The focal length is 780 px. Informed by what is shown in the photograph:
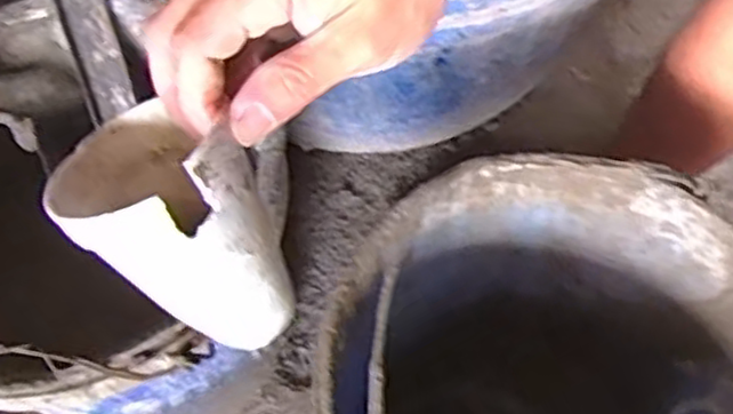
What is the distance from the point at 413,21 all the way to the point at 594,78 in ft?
2.507

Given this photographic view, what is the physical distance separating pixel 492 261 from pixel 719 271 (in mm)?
187

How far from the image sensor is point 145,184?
33.1 centimetres

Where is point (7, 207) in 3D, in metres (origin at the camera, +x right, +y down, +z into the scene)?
(-0.299, 0.000, 0.653)

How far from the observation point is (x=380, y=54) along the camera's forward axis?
0.948 feet

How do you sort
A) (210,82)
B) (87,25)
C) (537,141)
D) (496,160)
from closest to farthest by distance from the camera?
(210,82) → (496,160) → (87,25) → (537,141)

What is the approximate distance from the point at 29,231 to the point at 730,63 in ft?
1.894

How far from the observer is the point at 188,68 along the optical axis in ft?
0.905

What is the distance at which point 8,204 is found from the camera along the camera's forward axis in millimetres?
653

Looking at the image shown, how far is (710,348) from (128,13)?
51.6cm

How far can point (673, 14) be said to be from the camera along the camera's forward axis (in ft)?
3.369

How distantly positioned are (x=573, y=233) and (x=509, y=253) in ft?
0.221

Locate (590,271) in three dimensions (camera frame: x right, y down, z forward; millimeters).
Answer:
(183, 53, 640)

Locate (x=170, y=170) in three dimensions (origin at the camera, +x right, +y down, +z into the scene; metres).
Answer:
(-0.083, -0.015, 0.334)

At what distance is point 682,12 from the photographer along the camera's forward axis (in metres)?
1.034

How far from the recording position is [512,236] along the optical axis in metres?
0.624

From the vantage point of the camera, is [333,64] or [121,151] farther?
[121,151]

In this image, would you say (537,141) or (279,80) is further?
(537,141)

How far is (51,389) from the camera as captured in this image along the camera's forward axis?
471 millimetres

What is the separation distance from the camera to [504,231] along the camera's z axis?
0.616 metres

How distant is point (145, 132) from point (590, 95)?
0.763 metres

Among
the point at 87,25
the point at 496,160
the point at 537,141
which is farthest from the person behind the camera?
the point at 537,141

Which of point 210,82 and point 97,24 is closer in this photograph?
point 210,82
